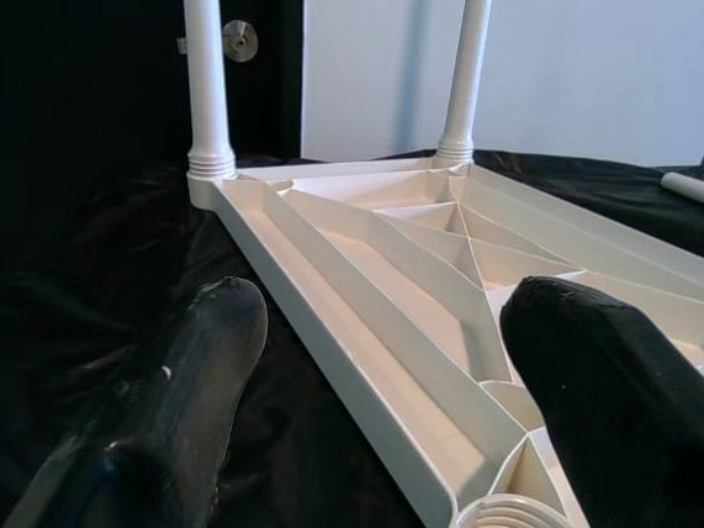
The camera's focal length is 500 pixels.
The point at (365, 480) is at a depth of 0.23 m.
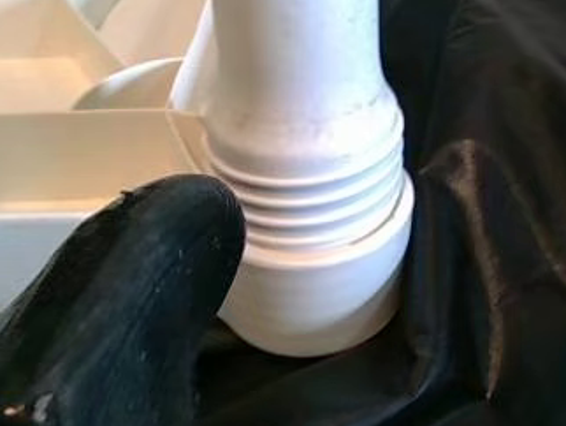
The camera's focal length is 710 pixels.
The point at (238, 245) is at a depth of 0.10 m.
